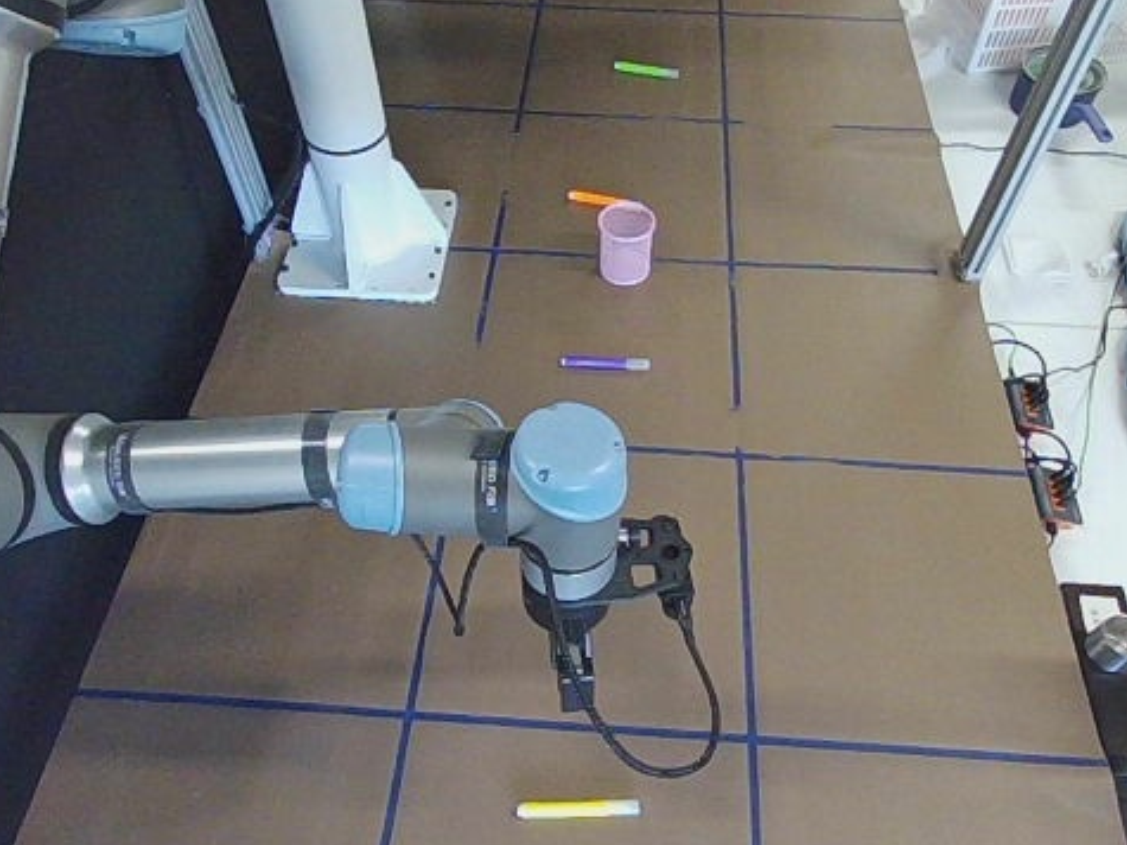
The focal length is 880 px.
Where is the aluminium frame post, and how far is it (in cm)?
(971, 262), 141.1 cm
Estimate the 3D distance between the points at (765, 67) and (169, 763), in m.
1.651
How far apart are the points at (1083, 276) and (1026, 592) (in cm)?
78.8
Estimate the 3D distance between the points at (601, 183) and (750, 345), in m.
0.454
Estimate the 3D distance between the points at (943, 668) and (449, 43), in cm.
155.9
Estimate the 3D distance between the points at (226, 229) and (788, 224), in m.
0.991
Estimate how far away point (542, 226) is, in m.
1.516
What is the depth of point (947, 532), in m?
1.164
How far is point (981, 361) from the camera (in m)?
1.342
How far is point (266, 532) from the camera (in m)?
1.165
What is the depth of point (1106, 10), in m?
1.067
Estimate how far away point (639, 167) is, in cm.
160.9
